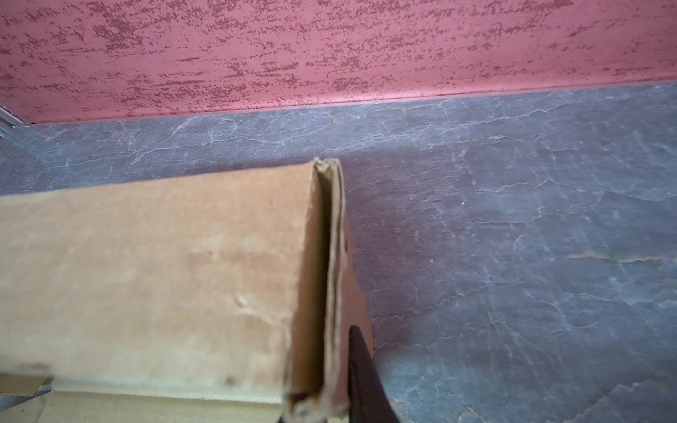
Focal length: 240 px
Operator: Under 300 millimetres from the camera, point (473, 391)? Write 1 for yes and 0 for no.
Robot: 1
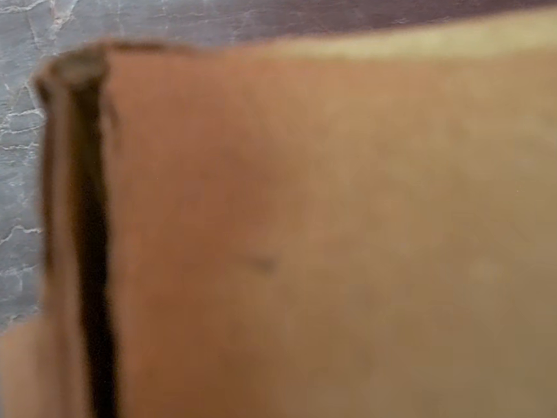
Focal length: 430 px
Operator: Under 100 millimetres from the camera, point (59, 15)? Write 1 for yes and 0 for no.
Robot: 0
